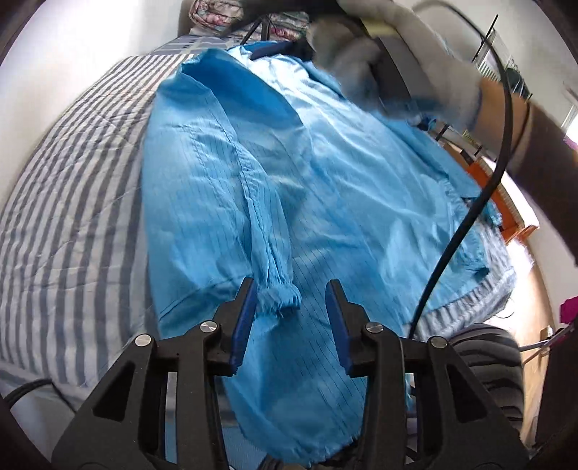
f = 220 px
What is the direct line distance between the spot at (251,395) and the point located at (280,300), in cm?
6.9
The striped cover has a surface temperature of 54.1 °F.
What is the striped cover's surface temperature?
54.1 °F
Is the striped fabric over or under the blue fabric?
Under
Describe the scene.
Rumpled blue fabric items lie on a grey and dark striped cover. Black gripper fingers reach in from the bottom edge, and a dark cable curves down the right side. Some blurry clutter is visible in the background.
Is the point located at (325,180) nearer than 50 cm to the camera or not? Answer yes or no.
Yes.
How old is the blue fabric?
The photo can't show how old the blue fabric is.
